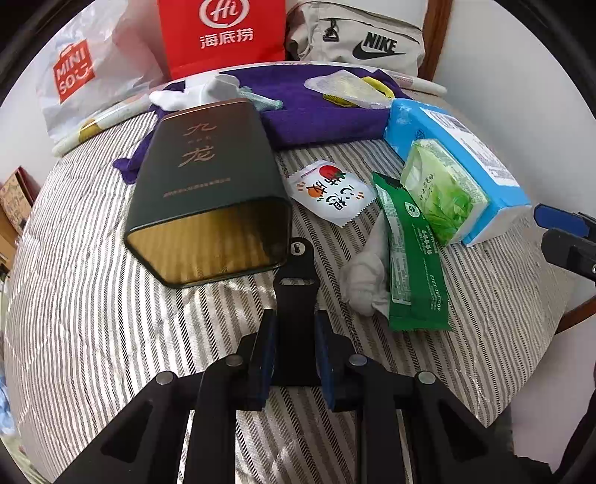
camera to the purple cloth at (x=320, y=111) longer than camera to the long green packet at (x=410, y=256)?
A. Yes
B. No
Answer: A
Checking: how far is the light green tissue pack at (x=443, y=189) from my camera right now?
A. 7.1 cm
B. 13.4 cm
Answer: B
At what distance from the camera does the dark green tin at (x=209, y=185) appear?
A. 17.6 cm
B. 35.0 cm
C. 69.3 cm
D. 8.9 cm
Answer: D
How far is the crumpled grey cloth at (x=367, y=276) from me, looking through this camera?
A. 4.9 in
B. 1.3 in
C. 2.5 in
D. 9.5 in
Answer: A
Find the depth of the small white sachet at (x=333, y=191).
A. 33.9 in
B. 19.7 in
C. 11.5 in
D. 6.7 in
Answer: D
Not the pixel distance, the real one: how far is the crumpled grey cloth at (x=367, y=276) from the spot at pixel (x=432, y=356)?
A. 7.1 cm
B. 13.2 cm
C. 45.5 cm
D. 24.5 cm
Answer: A
